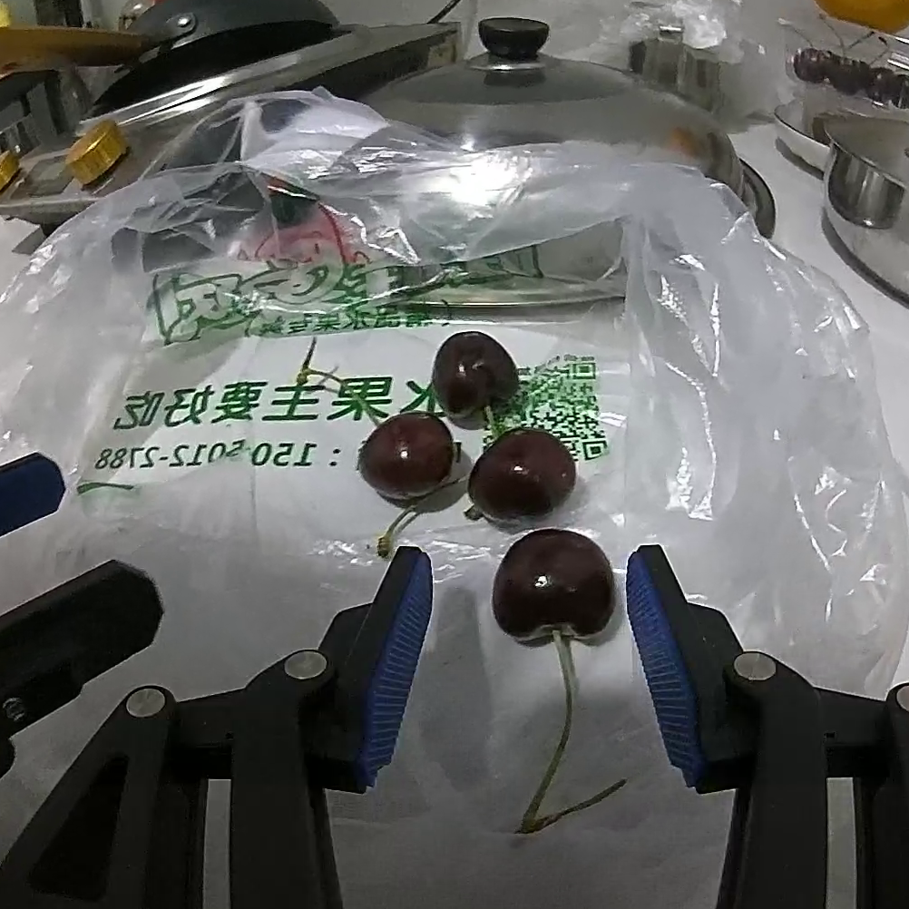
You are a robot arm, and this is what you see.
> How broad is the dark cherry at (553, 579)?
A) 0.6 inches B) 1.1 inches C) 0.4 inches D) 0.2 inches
B) 1.1 inches
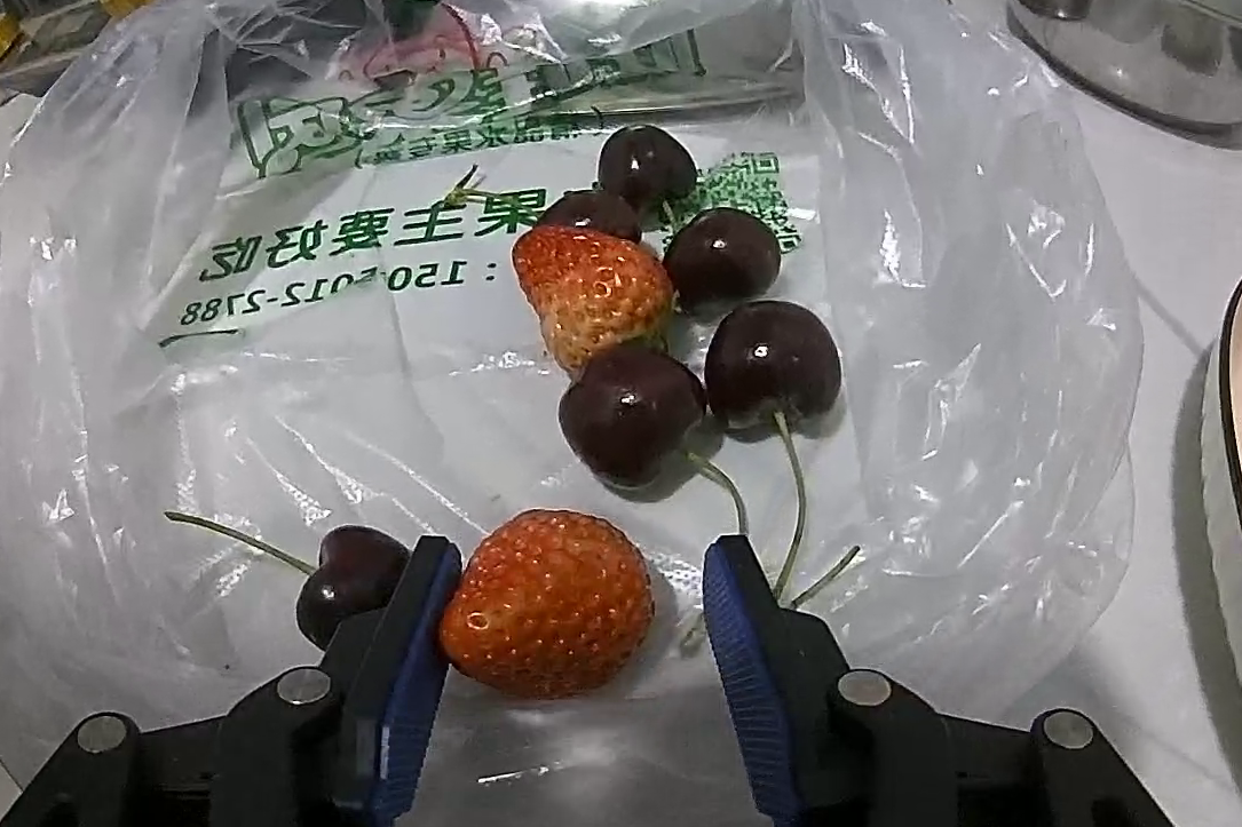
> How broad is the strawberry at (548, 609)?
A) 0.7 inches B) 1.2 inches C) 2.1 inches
B) 1.2 inches
